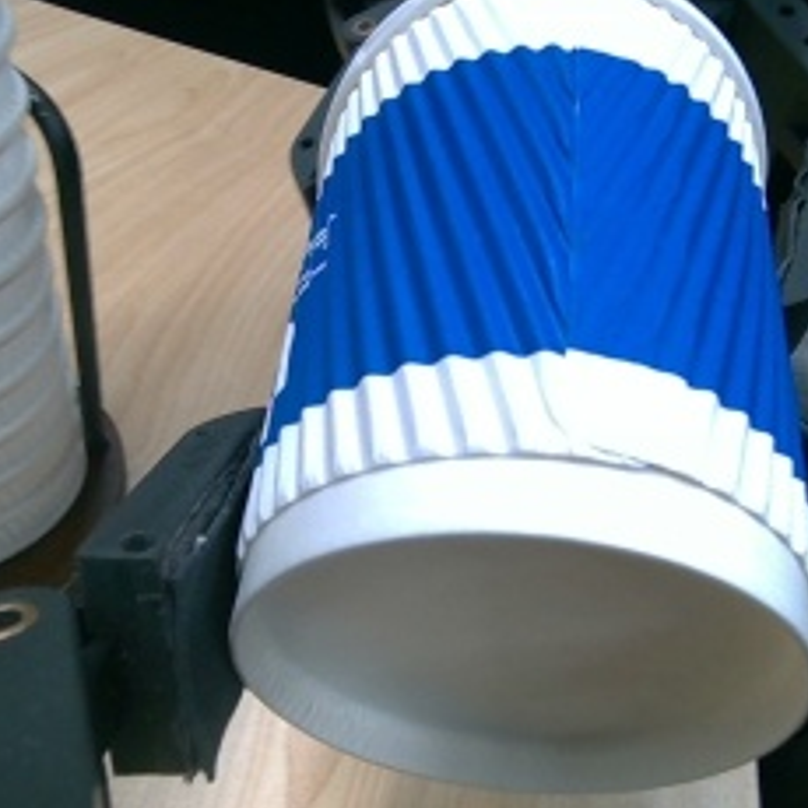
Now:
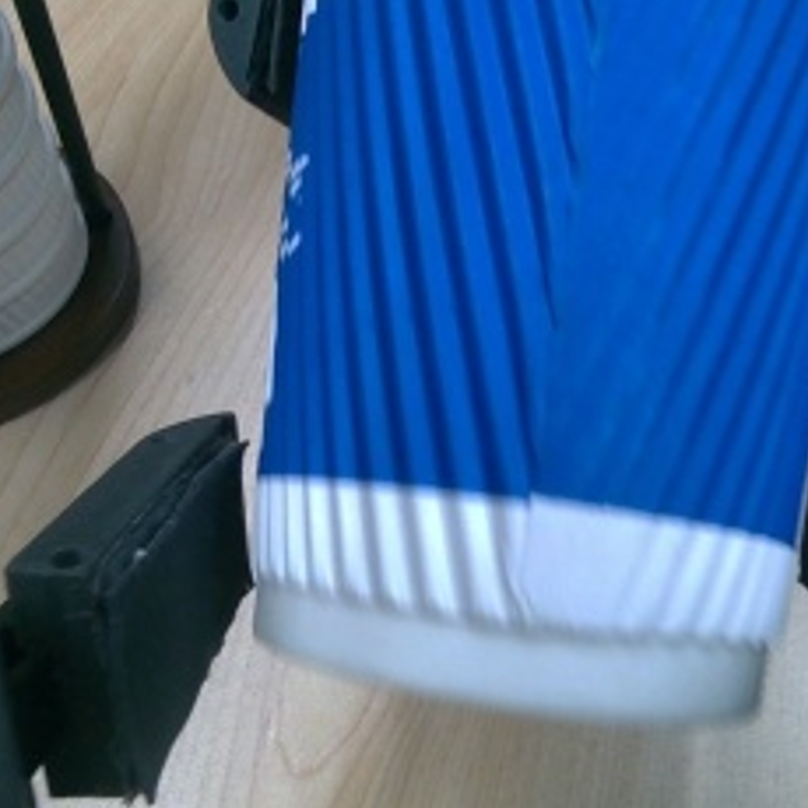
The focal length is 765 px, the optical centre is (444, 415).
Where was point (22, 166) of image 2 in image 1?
[46, 408]
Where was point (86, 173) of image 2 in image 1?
[93, 408]
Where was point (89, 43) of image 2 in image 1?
[104, 294]
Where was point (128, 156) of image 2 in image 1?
[126, 392]
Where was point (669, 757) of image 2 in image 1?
out of view
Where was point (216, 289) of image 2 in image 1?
hidden
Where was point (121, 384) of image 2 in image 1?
hidden
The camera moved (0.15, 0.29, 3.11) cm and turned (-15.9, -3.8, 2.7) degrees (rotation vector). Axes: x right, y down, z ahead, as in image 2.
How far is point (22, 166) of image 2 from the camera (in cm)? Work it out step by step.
Same point in image 1: (46, 408)
Lens distortion: small
Without the rotation = (46, 408) rotated by (15.9, 3.8, -2.7) degrees = (90, 211)
Disparity in x = 90 - 22 = 68 px
Pixels from centre = 90 - 444 = -354 px
Depth = (focal length · move right - pixels from centre · move ahead) / disparity = (765 · 0.15 - (-354) · 3.11) / 68 = (114.75 - (-1100.94)) / 68 = 1215.69 / 68 = 17.9 cm
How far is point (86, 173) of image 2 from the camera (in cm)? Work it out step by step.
Same point in image 1: (93, 408)
Lens distortion: small
Without the rotation = (93, 408) rotated by (15.9, 3.8, -2.7) degrees = (136, 209)
Disparity in x = 136 - 86 = 50 px
Pixels from centre = 136 - 444 = -308 px
Depth = (focal length · move right - pixels from centre · move ahead) / disparity = (765 · 0.15 - (-308) · 3.11) / 50 = (114.75 - (-957.88)) / 50 = 1072.63 / 50 = 21.5 cm
